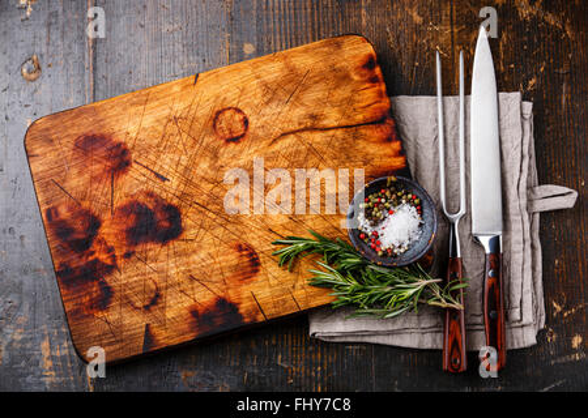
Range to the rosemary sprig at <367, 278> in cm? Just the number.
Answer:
55.8
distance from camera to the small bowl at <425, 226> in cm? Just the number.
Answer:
54.7
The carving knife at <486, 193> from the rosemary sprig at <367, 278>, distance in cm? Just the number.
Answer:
14.4
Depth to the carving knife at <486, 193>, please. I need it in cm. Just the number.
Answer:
57.2
